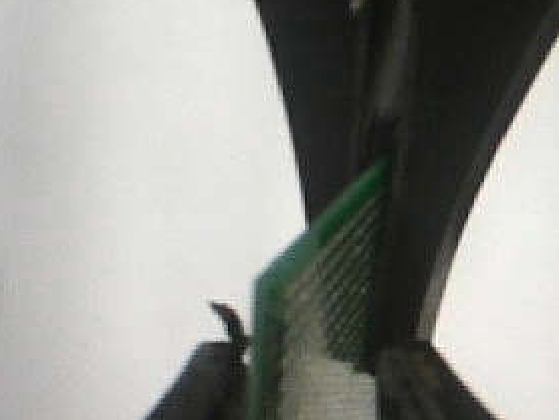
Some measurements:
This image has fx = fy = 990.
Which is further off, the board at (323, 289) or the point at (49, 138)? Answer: Probably the point at (49, 138).
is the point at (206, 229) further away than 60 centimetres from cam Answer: no
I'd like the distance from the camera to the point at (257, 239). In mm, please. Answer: Depth: 337 millimetres.
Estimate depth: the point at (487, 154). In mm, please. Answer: Roughly 129 millimetres.
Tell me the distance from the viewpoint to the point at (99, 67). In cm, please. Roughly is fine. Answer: It's about 37 centimetres away.
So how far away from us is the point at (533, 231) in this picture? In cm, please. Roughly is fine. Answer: 33 centimetres or so.
